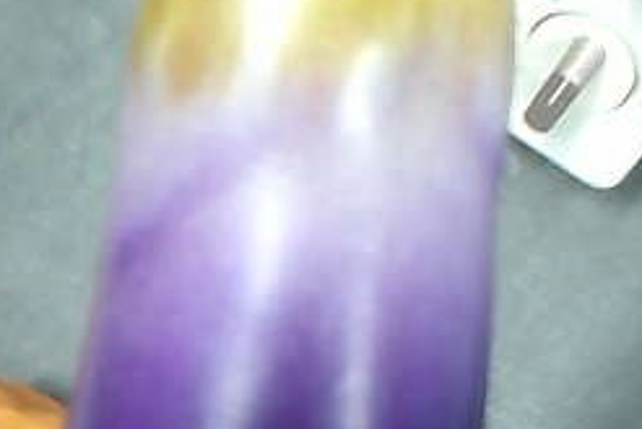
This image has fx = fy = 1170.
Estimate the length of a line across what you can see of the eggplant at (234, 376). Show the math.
Real size ~ 3.8 cm
Edges: (81, 369), (483, 388)
Size in the image = sqrt((483 - 81)**2 + (388 - 369)**2) = 402 px
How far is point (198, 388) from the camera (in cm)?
10.2
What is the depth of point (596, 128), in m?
0.38
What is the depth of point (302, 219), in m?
0.10
